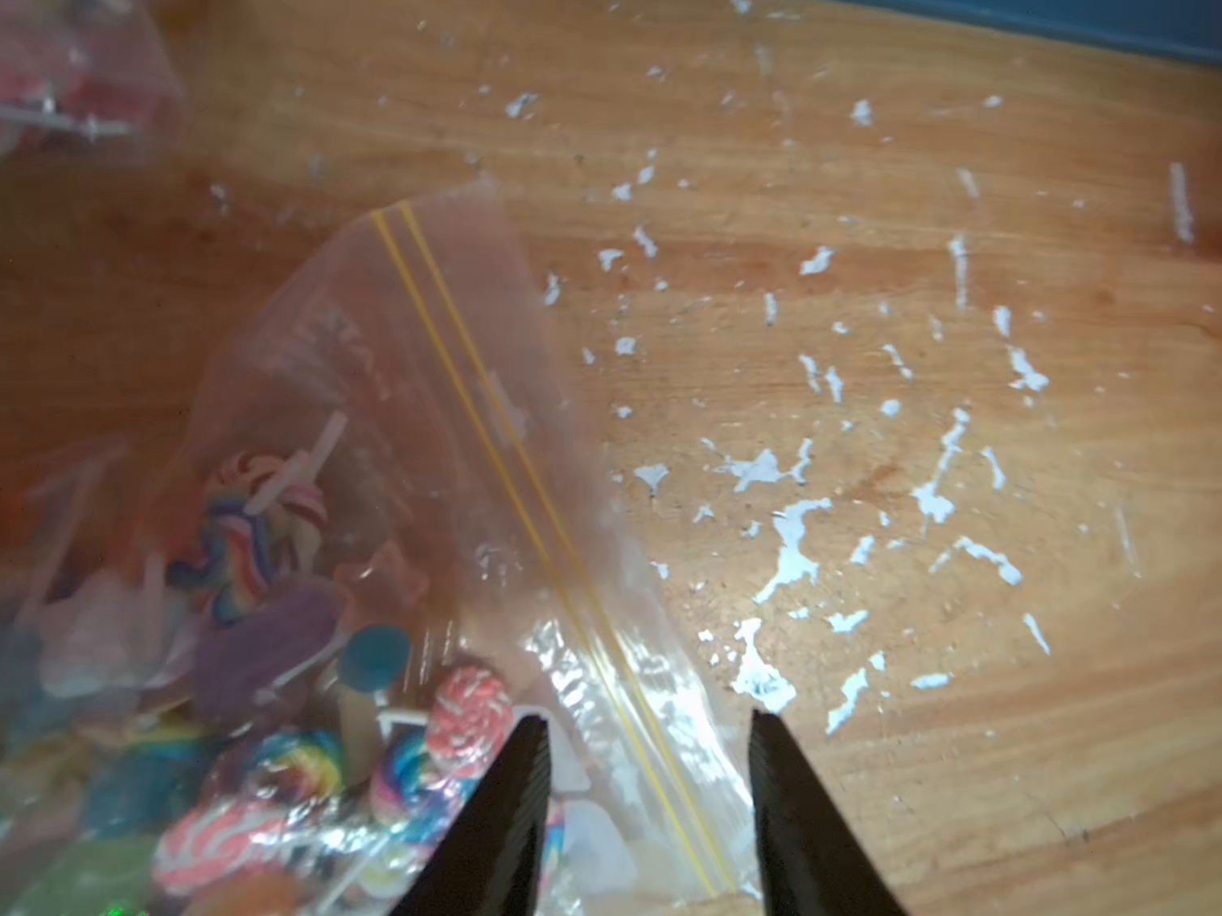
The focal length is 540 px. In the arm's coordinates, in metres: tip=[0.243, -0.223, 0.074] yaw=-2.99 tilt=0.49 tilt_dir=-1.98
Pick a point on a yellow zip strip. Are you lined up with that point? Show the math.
Yellow zip strip: at (378, 218)
Where the gripper would land: (583, 612)
Offset right in the image ≈ -0.050 m
Offset up in the image ≈ 0.099 m
Image right, in the arm's axes = (cos(yaw), sin(yaw)) = (cos(-2.99), sin(-2.99)) = (-0.989, -0.151)
Image up, in the arm's axes = (-sin(yaw), cos(yaw)) = (0.151, -0.989)
Move = offset right × image right + offset up × image up = -0.050 × (-0.989, -0.151) + 0.099 × (0.151, -0.989) = (0.064, -0.090) m
New position = tip + move = (0.243, -0.223) + (0.064, -0.090) = (0.307, -0.313) m
Length of the move = √(0.064² + (-0.090)²) = 0.110 m
Lined up (within 0.02 m)? 0.110 ≥ 0.02, so no
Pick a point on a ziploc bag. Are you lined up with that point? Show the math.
Ziploc bag: at (254, 654)
Where the gripper would land: (583, 612)
Offset right in the image ≈ -0.076 m
Offset up in the image ≈ 0.004 m
Image right, in the arm's axes = (cos(yaw), sin(yaw)) = (cos(-2.99), sin(-2.99)) = (-0.989, -0.151)
Image up, in the arm's axes = (-sin(yaw), cos(yaw)) = (0.151, -0.989)
Move = offset right × image right + offset up × image up = -0.076 × (-0.989, -0.151) + 0.004 × (0.151, -0.989) = (0.076, 0.008) m
New position = tip + move = (0.243, -0.223) + (0.076, 0.008) = (0.319, -0.215) m
Length of the move = √(0.076² + 0.008²) = 0.076 m
Lined up (within 0.02 m)? 0.076 ≥ 0.02, so no
